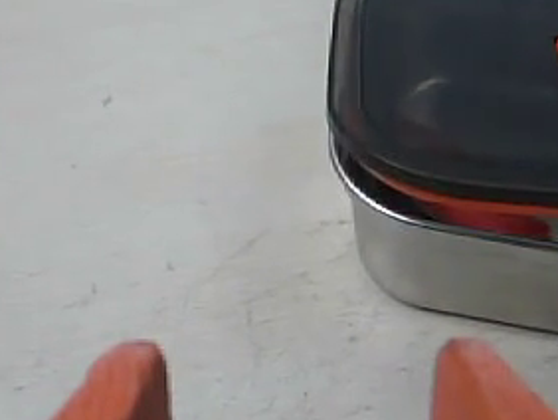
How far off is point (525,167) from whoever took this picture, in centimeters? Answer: roughly 28.7 centimeters
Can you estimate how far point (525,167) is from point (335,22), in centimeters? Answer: roughly 9.8 centimeters
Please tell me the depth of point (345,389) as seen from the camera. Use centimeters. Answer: roughly 34.1 centimeters
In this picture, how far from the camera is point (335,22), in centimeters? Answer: roughly 34.8 centimeters
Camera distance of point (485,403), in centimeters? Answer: roughly 9.9 centimeters
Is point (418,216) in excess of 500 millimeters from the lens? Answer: no
